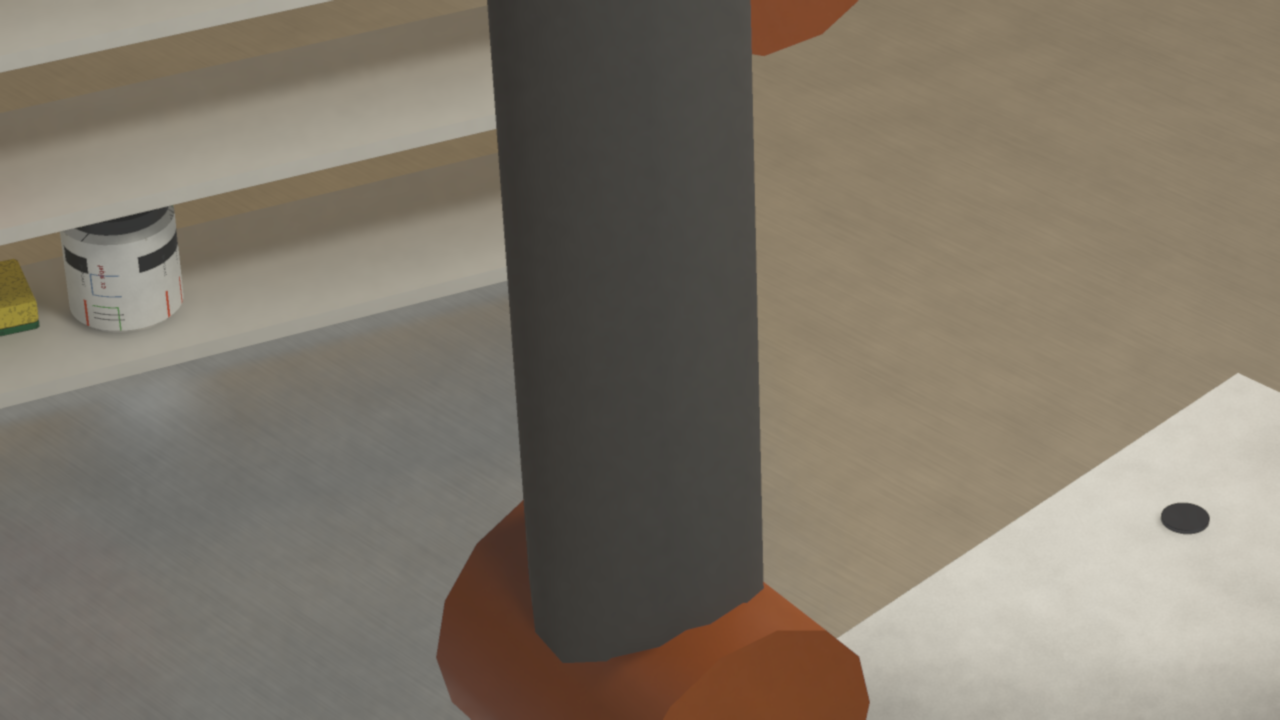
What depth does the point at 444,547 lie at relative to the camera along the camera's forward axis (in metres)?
2.350

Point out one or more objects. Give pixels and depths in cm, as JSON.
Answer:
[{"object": "coin", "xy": [1185, 518], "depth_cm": 124.2}]

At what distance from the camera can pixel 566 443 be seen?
818 millimetres

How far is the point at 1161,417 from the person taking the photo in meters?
2.473

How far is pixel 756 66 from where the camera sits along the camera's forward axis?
2.948 metres

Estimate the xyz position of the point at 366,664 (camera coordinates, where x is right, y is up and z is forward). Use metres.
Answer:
(-0.186, -0.207, 2.239)

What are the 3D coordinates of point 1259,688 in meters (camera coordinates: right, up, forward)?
(0.218, -0.116, 1.160)

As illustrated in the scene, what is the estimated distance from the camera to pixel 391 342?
2.577m

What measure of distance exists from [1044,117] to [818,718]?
2035 mm

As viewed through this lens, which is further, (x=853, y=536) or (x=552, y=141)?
(x=853, y=536)

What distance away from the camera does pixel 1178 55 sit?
2953 millimetres

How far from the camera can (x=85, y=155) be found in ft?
8.272

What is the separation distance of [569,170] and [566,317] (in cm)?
4.2

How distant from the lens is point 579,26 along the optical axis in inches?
29.42

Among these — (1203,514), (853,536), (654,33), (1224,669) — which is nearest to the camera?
(654,33)

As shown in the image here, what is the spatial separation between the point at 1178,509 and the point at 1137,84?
1705 millimetres

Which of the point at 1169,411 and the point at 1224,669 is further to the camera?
the point at 1169,411
